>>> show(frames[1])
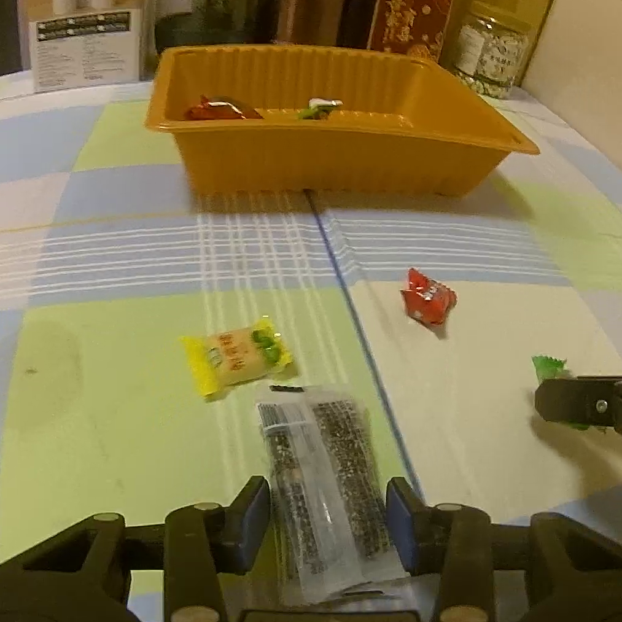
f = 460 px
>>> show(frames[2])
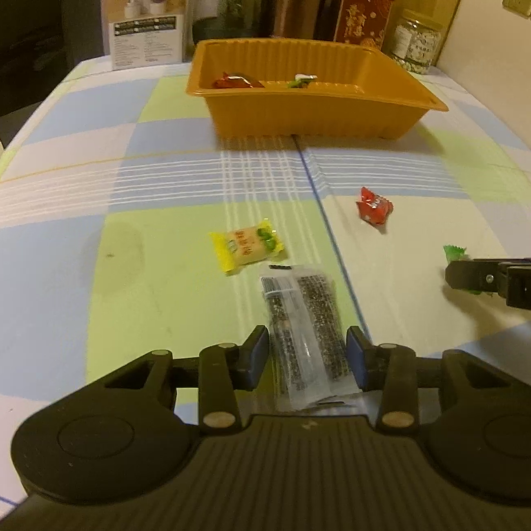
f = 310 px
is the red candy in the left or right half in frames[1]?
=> right
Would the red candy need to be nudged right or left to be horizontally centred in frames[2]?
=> left
